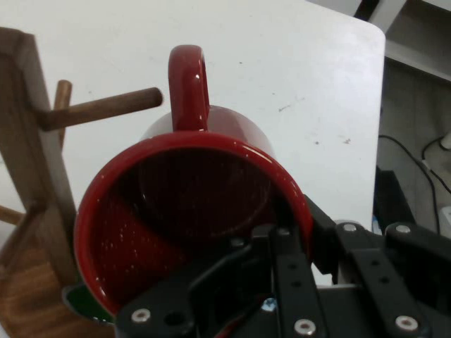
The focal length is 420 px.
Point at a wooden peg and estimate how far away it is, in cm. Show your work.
Position in the image: (135, 101)
Endpoints: (40, 122), (161, 95)
Span in the image = sqrt((161 - 40)^2 + (122 - 95)^2) = 124 px
True span ≈ 5.7 cm
Depth = focal length * true span / span in the image = 420 * 5.7 / 124 = 19.3 cm
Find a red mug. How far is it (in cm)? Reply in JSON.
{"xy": [193, 186], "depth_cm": 22.1}
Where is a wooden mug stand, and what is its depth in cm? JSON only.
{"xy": [38, 265], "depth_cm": 39.0}
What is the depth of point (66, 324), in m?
0.371
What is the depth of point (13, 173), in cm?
22.2
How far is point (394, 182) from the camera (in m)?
1.253
